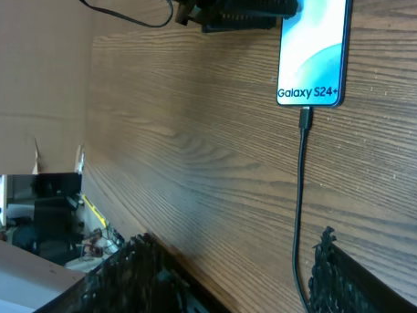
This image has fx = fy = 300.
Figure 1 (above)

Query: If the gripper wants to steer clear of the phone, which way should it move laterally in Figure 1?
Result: left
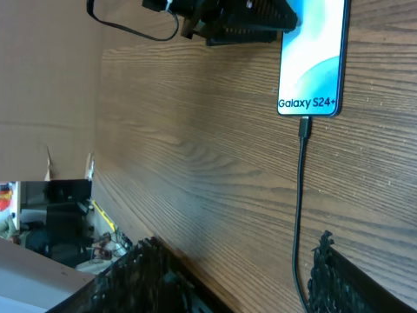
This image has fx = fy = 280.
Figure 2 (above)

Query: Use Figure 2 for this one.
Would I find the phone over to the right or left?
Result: right
